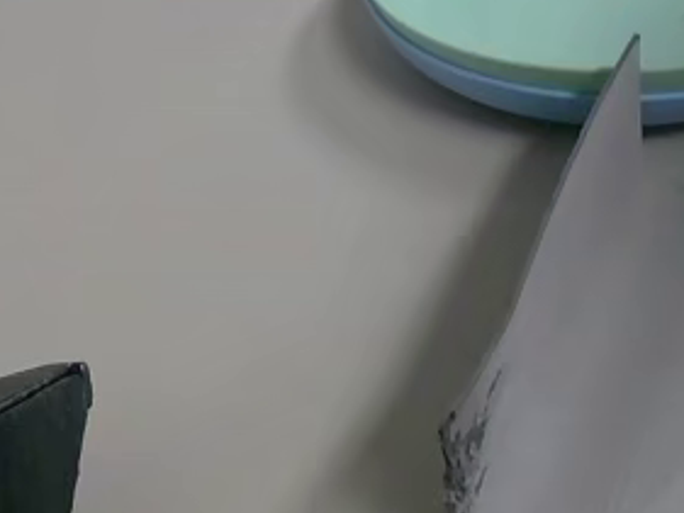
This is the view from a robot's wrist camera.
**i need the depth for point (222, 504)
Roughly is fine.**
23cm

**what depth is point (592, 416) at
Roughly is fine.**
23cm

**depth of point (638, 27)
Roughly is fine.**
34cm

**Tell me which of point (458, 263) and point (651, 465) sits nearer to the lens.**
point (651, 465)

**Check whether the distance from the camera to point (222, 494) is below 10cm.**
no

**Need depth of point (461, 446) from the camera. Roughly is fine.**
20cm

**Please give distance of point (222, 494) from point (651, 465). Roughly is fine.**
10cm

